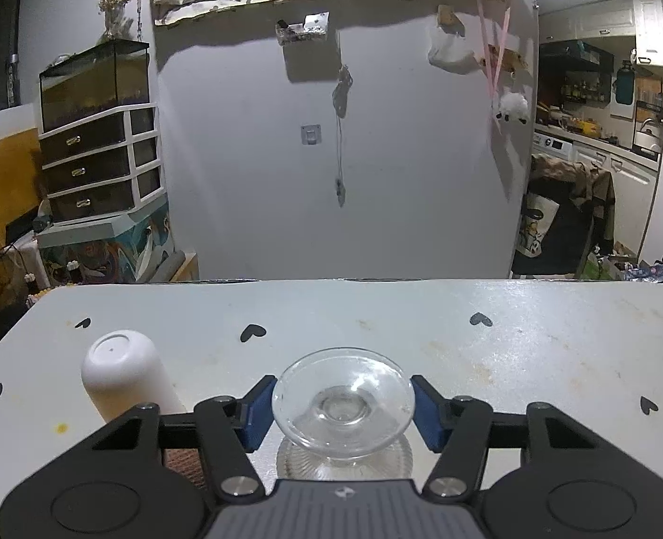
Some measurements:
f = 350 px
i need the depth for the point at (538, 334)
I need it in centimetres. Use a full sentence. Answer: In camera coordinates, the point at (538, 334) has a depth of 34.3 cm.
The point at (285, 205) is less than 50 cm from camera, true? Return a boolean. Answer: False
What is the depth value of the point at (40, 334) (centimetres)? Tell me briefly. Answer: The depth of the point at (40, 334) is 35.8 cm.
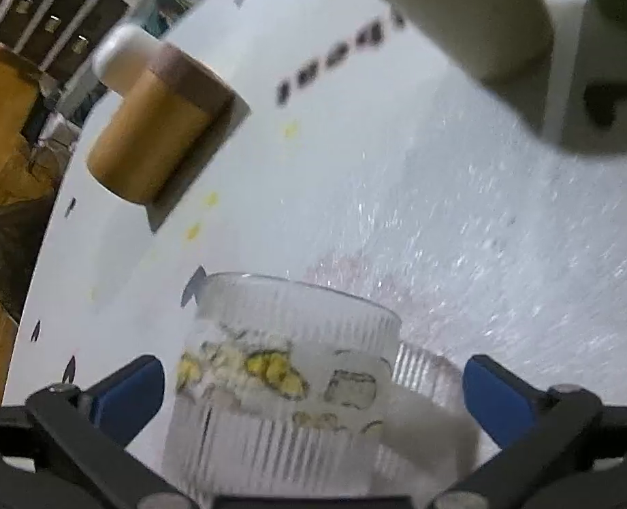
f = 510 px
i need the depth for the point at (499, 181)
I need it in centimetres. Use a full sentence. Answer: In camera coordinates, the point at (499, 181) has a depth of 18.9 cm.
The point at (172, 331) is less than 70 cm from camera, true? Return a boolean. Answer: True
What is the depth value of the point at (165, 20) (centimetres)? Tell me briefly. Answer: The depth of the point at (165, 20) is 110.2 cm.
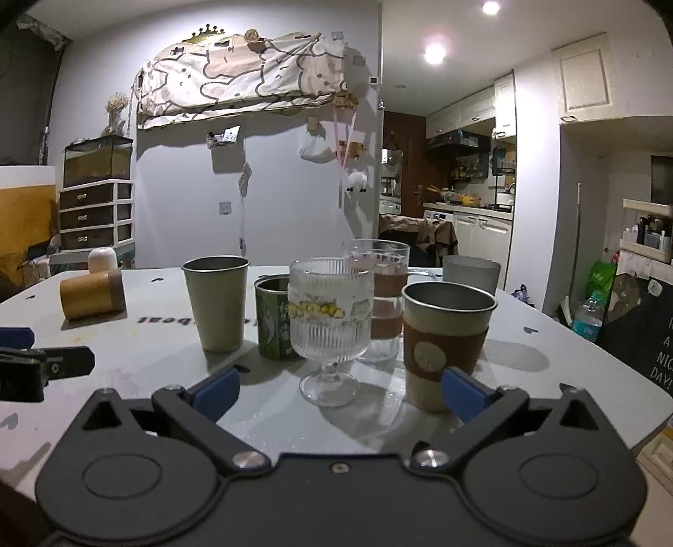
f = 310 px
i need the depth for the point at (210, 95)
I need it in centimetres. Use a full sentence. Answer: In camera coordinates, the point at (210, 95) has a depth of 105.2 cm.
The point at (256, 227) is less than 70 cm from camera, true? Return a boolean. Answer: False
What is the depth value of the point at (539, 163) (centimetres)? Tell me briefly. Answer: The depth of the point at (539, 163) is 149.5 cm.
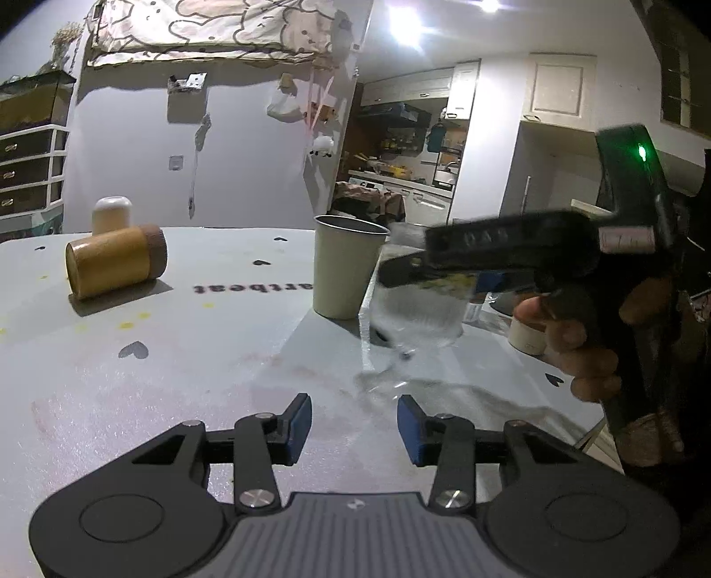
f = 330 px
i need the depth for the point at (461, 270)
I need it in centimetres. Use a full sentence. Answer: In camera coordinates, the point at (461, 270) has a depth of 16.1 cm.
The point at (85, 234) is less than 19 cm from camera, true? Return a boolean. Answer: False
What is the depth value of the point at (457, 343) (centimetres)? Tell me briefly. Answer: The depth of the point at (457, 343) is 37.0 cm.
